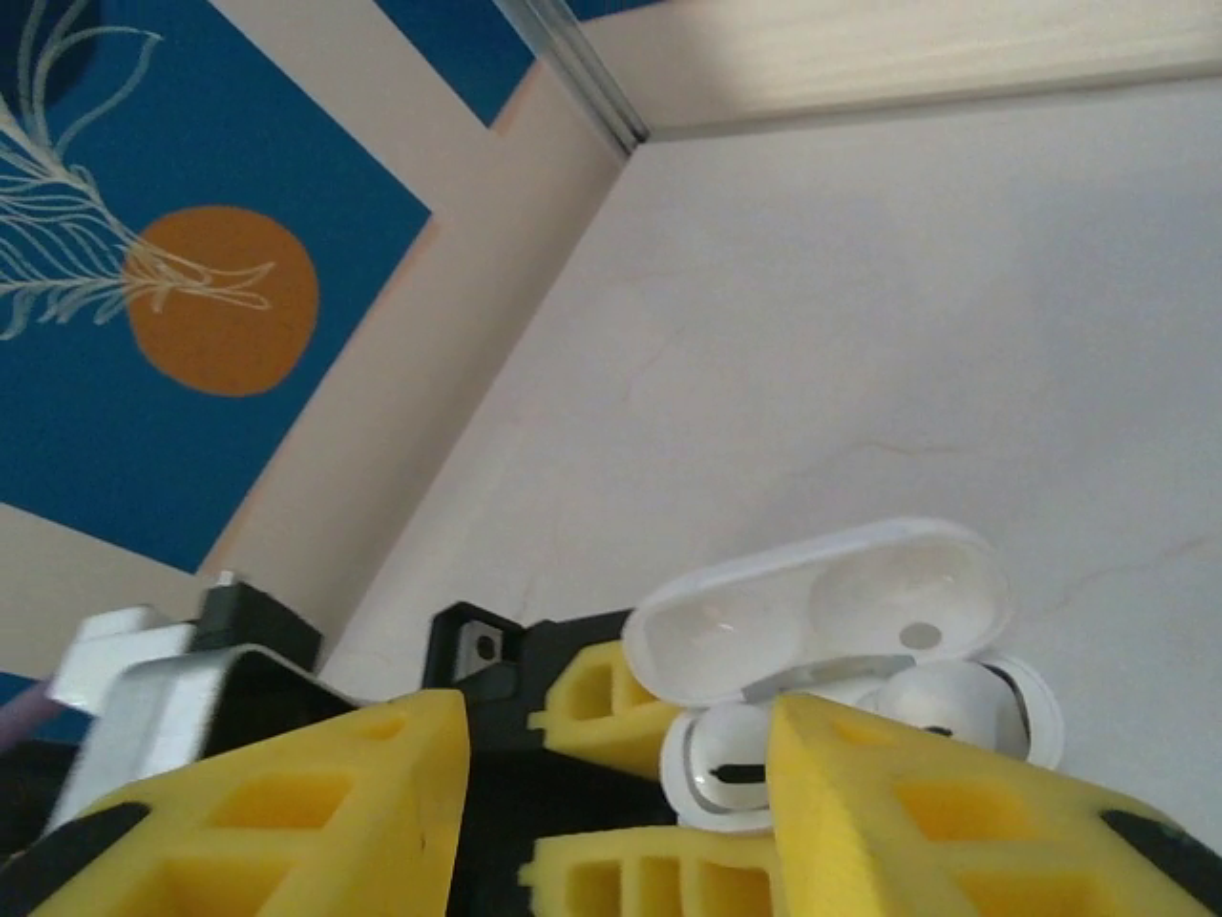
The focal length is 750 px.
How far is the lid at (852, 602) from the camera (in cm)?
11.1
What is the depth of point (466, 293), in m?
0.800
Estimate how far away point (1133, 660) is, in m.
0.360
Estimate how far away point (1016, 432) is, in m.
0.444
